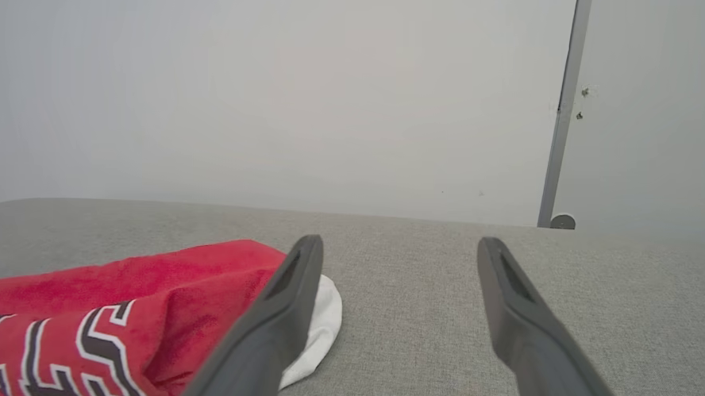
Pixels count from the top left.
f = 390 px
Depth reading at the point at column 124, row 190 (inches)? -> Somewhere near 31.7 inches.
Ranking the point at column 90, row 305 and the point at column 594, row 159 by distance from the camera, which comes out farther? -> The point at column 594, row 159 lies farther out.
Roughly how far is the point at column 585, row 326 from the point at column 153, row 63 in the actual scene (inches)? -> Looks like 28.0 inches.
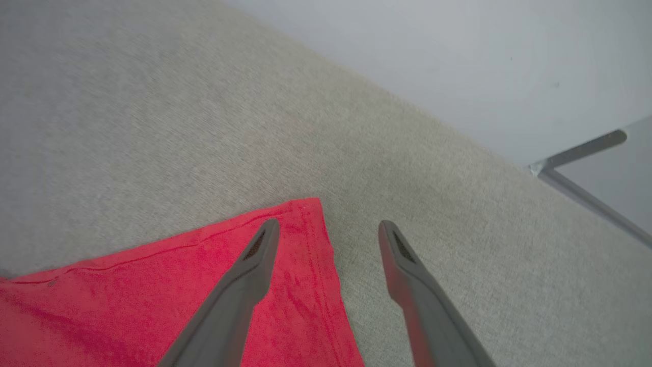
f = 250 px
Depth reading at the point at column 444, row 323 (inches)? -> Somewhere near 2.6 inches.
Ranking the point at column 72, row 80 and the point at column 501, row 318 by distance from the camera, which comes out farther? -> The point at column 72, row 80 lies farther out.
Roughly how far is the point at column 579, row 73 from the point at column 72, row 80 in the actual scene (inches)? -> Looks like 20.8 inches.
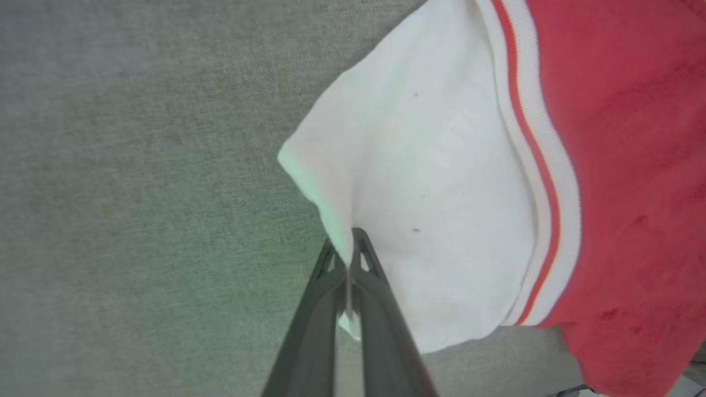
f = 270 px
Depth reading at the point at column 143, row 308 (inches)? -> Somewhere near 4.3 inches.
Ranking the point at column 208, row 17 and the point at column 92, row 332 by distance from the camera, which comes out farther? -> The point at column 92, row 332 lies farther out.
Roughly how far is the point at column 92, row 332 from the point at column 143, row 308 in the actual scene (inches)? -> Looks like 1.0 inches.
